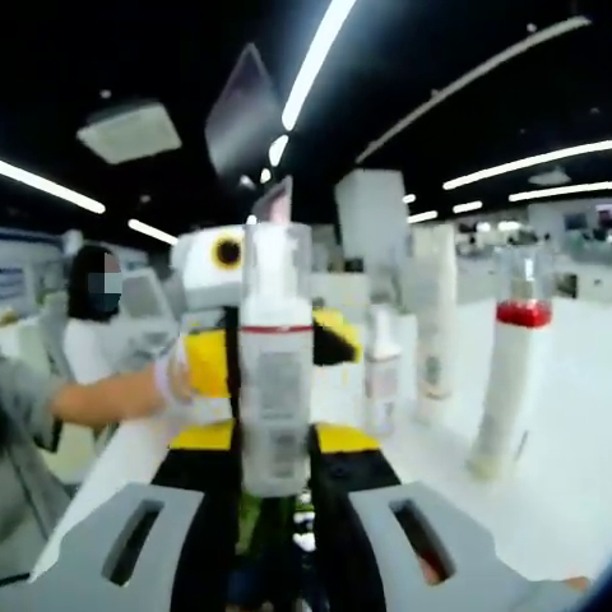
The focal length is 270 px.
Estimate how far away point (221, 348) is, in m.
0.115
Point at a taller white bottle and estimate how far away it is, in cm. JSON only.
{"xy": [277, 306], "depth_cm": 9.3}
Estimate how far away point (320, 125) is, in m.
3.111
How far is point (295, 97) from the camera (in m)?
2.039
